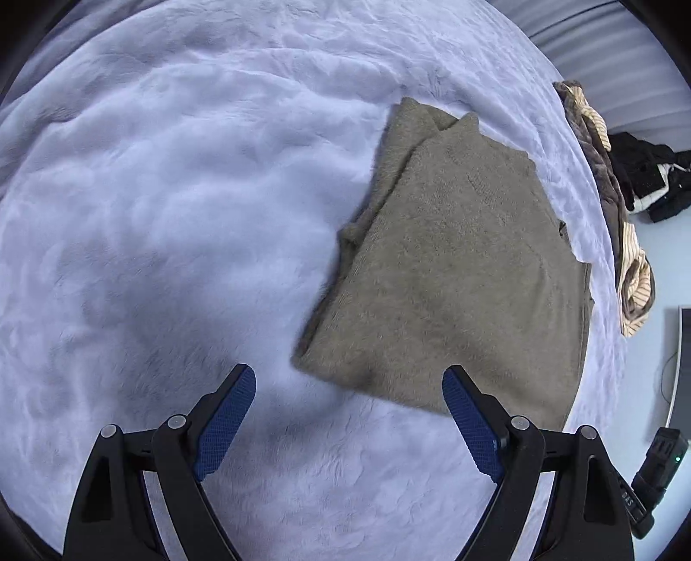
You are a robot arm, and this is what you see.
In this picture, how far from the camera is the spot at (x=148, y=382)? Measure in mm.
117mm

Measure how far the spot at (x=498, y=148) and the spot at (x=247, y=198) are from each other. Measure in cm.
27.1cm

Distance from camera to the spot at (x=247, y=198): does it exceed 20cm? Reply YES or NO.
NO

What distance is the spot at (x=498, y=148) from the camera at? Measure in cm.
23.5cm

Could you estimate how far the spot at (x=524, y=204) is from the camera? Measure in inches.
9.8in

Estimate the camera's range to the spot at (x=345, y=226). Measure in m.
0.169m

